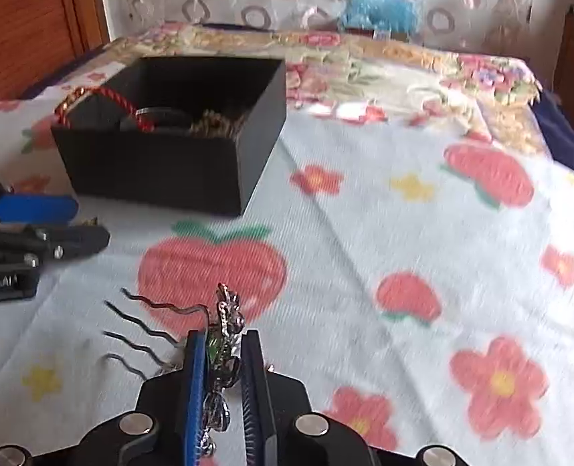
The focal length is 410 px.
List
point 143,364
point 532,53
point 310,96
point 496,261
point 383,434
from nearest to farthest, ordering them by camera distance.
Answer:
point 383,434, point 143,364, point 496,261, point 310,96, point 532,53

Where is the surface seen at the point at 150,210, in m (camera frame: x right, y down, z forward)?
(-0.086, -0.015, 0.252)

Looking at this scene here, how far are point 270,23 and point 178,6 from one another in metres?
0.518

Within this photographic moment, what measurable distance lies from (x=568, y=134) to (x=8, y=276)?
1227mm

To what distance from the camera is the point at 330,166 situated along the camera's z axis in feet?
0.947

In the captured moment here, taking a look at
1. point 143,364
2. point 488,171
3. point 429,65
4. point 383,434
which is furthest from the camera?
point 429,65

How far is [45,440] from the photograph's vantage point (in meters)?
0.140

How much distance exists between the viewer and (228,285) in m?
0.210

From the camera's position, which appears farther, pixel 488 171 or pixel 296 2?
pixel 296 2

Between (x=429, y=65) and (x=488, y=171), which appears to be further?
(x=429, y=65)

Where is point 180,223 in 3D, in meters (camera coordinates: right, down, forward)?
(-0.064, -0.006, 0.244)

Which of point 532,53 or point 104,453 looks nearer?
point 104,453

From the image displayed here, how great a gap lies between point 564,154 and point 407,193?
872mm

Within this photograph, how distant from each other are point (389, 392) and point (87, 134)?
0.711 ft

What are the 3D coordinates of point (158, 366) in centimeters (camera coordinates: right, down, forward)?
(-5.7, 6.1, 17.4)

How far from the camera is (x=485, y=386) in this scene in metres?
0.168

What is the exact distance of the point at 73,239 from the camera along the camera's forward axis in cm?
19.4

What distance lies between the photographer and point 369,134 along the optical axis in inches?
12.69

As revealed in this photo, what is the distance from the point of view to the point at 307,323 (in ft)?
0.636

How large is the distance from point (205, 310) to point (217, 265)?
30mm

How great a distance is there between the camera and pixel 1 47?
0.859m

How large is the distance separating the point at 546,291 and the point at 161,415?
0.734 feet

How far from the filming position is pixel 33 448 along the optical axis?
0.447 feet
